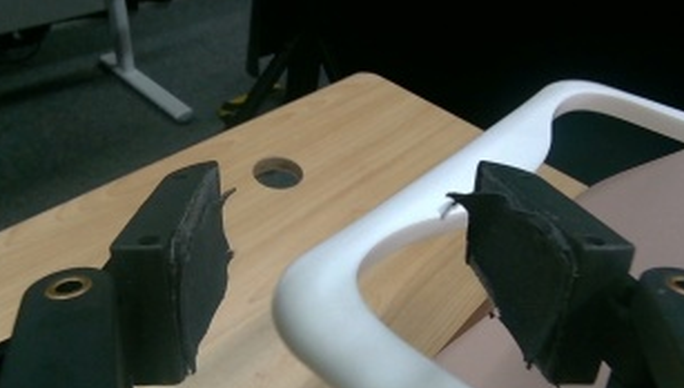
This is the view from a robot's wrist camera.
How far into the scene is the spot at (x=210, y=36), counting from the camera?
209.7 cm
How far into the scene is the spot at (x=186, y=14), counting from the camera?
223.7 cm
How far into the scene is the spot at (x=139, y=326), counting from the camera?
7.7 cm
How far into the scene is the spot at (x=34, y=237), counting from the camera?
37.0 cm
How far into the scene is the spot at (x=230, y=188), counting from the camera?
45.0 cm
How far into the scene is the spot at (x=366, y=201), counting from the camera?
46.5 cm
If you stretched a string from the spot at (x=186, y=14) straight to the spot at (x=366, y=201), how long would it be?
210.0 cm
